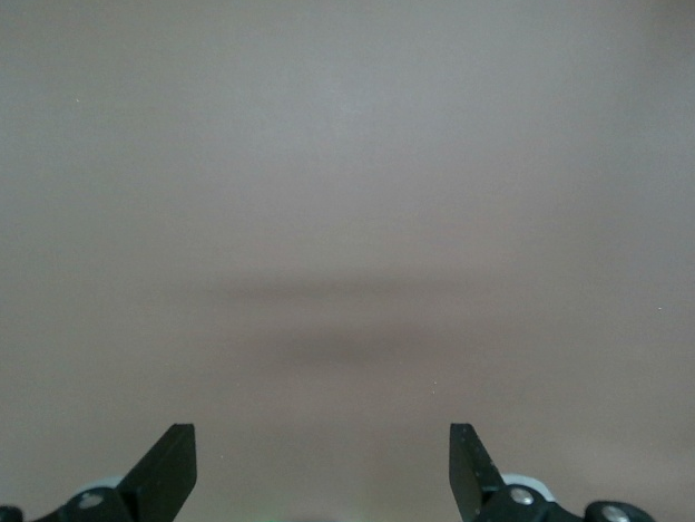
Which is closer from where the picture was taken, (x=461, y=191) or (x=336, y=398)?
(x=461, y=191)

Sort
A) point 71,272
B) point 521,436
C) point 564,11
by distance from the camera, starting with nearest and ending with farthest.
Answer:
point 564,11
point 71,272
point 521,436

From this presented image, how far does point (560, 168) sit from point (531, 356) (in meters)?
0.269

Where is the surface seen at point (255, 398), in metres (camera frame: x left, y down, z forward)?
(0.136, 0.204, 0.637)

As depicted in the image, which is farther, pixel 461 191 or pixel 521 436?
pixel 521 436

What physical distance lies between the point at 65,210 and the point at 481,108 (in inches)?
22.60

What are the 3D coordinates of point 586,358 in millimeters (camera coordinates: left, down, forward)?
(-353, 144, 628)

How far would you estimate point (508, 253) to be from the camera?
59.9 cm

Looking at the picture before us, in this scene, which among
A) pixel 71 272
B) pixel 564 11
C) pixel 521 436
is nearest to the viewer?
pixel 564 11

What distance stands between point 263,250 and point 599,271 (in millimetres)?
474

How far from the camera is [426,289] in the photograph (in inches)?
23.93

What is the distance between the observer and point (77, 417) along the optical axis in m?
0.641

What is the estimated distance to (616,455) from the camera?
658mm

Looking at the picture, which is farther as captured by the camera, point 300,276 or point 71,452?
point 71,452

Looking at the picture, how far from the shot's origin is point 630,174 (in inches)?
22.85

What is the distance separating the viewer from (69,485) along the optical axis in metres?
0.662

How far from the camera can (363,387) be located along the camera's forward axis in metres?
0.635

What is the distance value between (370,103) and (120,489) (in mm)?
529

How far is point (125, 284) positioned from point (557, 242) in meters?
0.607

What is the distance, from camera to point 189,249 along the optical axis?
596 mm

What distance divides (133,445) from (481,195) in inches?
24.84

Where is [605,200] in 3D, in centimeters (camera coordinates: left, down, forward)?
(-35.4, -8.3, 58.6)

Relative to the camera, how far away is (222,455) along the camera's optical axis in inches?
25.73
